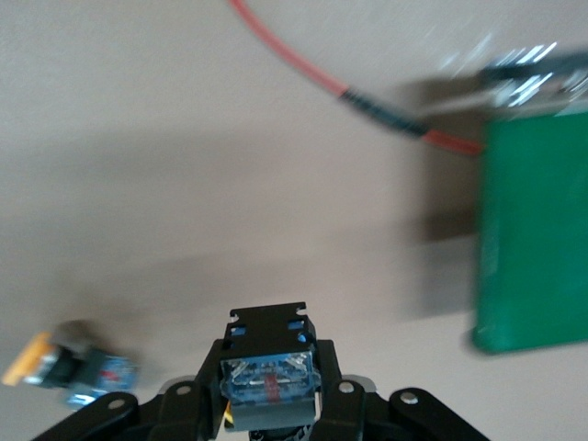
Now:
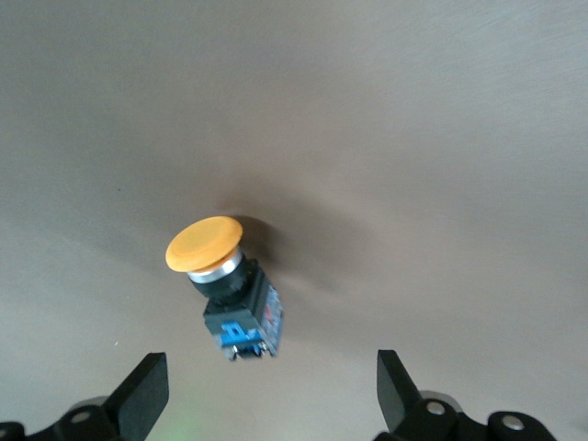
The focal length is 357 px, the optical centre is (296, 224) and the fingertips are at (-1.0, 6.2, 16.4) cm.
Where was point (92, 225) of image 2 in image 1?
out of view
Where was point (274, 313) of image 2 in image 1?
[119, 372]
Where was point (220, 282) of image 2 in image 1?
[51, 375]
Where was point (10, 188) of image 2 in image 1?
out of view
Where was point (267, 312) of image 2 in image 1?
[106, 375]
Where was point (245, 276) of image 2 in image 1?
[73, 361]
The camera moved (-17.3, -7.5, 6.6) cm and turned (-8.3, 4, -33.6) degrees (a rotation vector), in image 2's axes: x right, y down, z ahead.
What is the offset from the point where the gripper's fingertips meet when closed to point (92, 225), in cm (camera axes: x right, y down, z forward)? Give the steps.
In image 1: out of view, so can't triangulate
Estimated depth ~ 20.8 cm
Right of the camera = (x - centre x) * depth / focal length = (92 - 296) * 20.8 / 357 = -11.9 cm
Down from the camera = (y - centre y) * depth / focal length = (225 - 224) * 20.8 / 357 = 0.1 cm
From the fingertips = (right, down, depth) - fingertips = (-11.9, 0.1, 20.8) - (-1.0, 6.2, 16.4) = (-10.9, -6.1, 4.4) cm
Would the fingertips close on that exact spot? no
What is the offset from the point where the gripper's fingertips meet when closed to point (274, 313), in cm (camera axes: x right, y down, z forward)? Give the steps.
In image 1: (119, 372)
Lens distortion: small
Corrected for the turn = (119, 372) rotated by (8.3, -4, 33.6) degrees = (54, 193)
Parallax in x = 54 - 274 = -220 px
Pixels from centre = 54 - 296 = -242 px
Depth = (focal length * move right - pixels from centre * move ahead) / parallax = (357 * (-17.3) - (-242) * 6.6) / (-220) = (-6176.1 - (-1597.2)) / (-220) = -4578.9 / (-220) = 20.8 cm
Right of the camera = (x - centre x) * depth / focal length = (274 - 296) * 20.8 / 357 = -1.3 cm
Down from the camera = (y - centre y) * depth / focal length = (313 - 224) * 20.8 / 357 = 5.2 cm
From the fingertips = (right, down, depth) - fingertips = (-1.3, 5.2, 20.8) - (-1.0, 6.2, 16.4) = (-0.3, -1.0, 4.4) cm
Would the fingertips close on that exact spot? no
